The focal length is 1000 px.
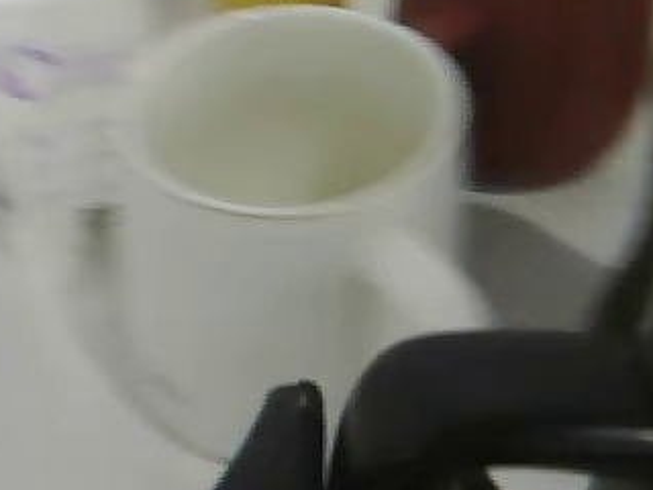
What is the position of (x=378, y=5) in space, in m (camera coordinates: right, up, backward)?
(0.022, 0.101, -0.417)

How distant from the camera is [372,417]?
9.3 centimetres

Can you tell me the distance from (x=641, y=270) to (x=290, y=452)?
15.2 centimetres

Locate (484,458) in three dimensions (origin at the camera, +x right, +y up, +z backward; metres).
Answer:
(0.014, -0.018, -0.088)

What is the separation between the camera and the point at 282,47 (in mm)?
266

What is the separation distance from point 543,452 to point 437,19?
0.779ft

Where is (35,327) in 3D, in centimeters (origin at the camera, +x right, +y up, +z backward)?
(-8.5, -2.4, -29.5)

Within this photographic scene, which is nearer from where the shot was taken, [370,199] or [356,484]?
[356,484]

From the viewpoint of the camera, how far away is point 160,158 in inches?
9.27

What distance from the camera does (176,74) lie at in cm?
25.3

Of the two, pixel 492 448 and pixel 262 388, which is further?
pixel 262 388

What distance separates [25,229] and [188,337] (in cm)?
9.7

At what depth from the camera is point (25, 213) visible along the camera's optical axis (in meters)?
0.303

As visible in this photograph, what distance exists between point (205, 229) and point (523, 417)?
13.3 cm

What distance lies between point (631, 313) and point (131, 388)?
0.133m

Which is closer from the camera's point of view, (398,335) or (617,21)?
(398,335)

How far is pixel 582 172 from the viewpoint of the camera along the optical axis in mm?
338

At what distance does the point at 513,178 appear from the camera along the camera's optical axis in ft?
1.091

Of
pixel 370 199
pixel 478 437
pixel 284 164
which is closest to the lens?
pixel 478 437

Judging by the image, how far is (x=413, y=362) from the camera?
0.096m

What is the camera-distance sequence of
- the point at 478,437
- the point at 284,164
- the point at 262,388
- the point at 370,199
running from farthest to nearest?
the point at 284,164
the point at 262,388
the point at 370,199
the point at 478,437

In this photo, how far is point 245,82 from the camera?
26.8 centimetres
